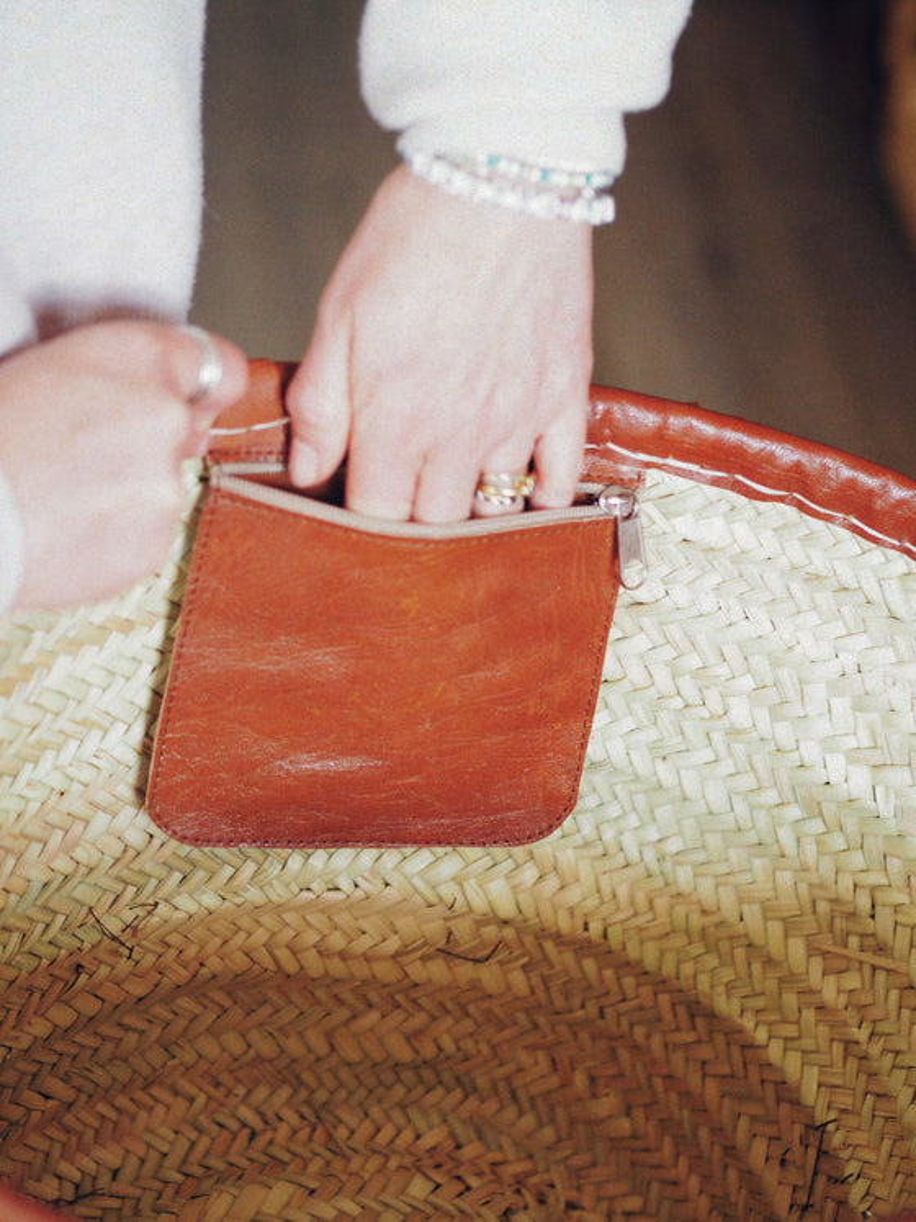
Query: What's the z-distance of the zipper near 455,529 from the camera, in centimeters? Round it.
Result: approximately 54 cm
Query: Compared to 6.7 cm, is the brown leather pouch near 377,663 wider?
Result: yep
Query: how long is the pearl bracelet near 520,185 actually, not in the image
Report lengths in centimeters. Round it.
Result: approximately 6 cm
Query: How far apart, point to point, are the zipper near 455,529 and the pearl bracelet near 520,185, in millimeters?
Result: approximately 121 mm
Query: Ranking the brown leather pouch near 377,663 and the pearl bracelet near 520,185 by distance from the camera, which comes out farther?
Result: the brown leather pouch
